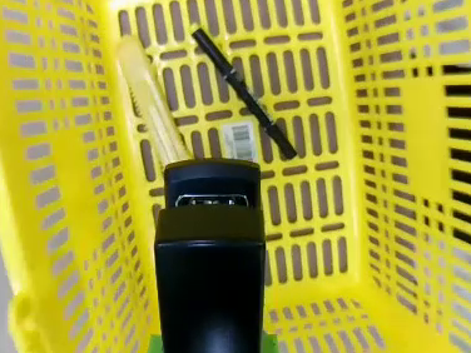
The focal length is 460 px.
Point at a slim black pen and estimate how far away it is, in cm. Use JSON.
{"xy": [242, 93], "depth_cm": 29.9}
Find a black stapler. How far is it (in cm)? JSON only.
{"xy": [209, 322], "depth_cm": 11.9}
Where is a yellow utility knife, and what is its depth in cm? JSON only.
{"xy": [150, 105], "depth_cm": 29.7}
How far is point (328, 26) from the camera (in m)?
0.294
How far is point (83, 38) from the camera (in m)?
0.235
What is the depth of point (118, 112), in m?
0.306
